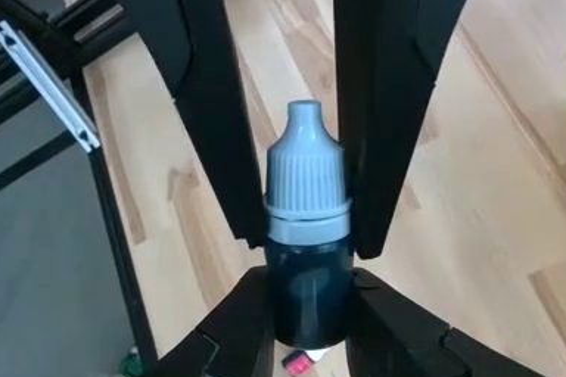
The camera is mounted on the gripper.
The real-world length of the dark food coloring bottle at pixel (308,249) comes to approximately 4.7 cm.
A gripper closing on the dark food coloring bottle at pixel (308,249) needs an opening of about 1.5 cm.
